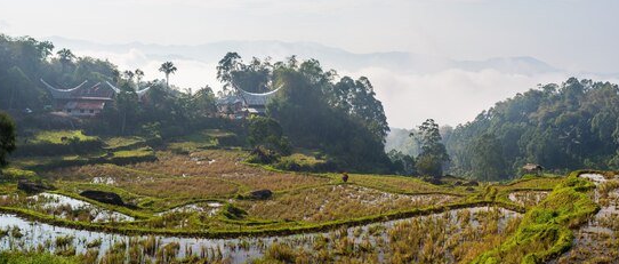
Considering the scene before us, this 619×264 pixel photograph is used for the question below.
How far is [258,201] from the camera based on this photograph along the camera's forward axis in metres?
32.3

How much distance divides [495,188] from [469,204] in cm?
818

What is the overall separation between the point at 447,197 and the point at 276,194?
439 inches

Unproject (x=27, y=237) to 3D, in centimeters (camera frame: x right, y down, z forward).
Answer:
(-1031, 386, 1955)

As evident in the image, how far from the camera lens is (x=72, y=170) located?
44.4m

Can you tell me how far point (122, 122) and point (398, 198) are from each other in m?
48.7

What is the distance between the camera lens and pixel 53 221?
21669mm

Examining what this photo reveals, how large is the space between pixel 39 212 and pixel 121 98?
4975cm

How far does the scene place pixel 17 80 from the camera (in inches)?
2755

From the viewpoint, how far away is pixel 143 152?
55.2 meters

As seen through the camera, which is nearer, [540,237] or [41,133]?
[540,237]

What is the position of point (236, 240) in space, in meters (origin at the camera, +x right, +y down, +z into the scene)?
(-2.69, 4.04, 19.57)

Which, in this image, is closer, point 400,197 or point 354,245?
point 354,245

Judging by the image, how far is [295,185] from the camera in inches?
1561

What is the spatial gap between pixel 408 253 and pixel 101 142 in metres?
46.7

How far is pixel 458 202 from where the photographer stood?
25500 mm

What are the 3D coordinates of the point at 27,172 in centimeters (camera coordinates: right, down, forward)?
(-2058, 293, 3902)

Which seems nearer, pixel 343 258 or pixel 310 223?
pixel 343 258

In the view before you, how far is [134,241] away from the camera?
19.0 metres

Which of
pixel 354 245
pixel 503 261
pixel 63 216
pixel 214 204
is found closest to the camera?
pixel 503 261

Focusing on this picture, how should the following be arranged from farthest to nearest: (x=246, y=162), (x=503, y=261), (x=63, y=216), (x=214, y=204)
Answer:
(x=246, y=162)
(x=214, y=204)
(x=63, y=216)
(x=503, y=261)

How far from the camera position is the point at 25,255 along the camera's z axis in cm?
1522

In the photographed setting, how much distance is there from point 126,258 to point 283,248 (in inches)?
204
